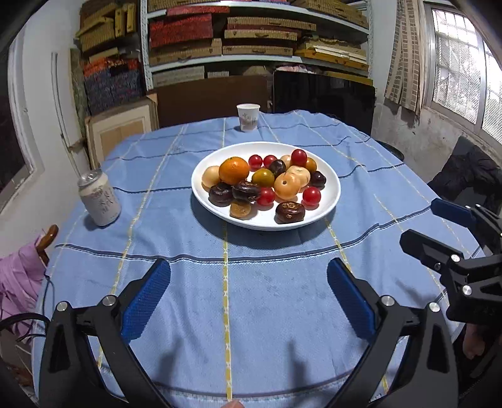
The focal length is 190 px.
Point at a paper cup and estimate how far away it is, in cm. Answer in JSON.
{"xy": [248, 111], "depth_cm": 53.3}
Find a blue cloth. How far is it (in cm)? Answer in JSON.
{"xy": [295, 347], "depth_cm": 14.9}
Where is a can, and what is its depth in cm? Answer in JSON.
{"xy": [96, 193], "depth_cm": 24.0}
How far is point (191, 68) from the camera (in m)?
1.10
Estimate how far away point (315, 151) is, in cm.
47.8
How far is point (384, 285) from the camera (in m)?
0.19
